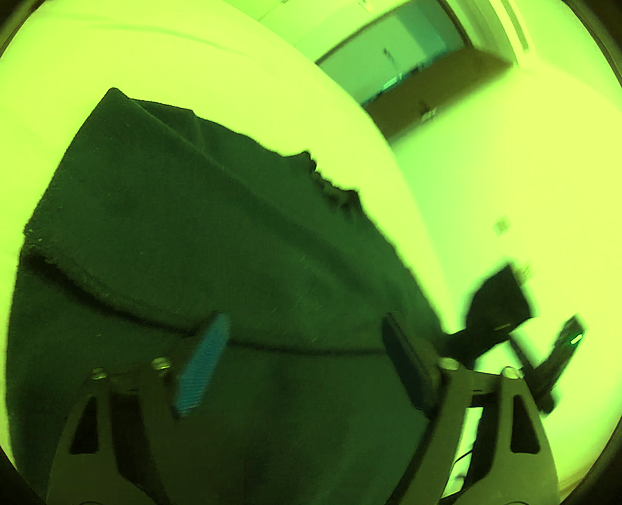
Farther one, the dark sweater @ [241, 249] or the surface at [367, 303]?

surface at [367, 303]

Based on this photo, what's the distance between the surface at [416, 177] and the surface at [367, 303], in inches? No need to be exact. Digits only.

85

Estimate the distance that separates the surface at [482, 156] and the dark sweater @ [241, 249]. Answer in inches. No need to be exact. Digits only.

88

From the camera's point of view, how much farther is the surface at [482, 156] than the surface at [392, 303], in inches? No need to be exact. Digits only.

49

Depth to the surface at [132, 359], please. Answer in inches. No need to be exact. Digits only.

3

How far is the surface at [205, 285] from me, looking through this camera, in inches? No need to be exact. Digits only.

5

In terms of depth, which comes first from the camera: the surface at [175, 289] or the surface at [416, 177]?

surface at [175, 289]

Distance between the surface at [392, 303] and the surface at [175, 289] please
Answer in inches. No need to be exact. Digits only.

10

